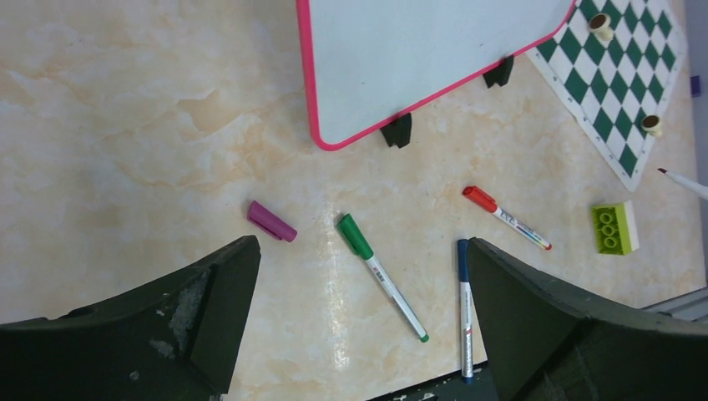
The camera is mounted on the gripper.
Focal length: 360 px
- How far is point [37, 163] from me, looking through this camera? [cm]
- 21.7 cm
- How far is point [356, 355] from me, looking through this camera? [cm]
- 30.9 cm
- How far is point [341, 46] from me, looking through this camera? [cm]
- 22.3 cm
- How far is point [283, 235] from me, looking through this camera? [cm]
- 27.6 cm
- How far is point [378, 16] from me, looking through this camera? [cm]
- 22.8 cm
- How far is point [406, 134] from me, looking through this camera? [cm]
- 31.1 cm
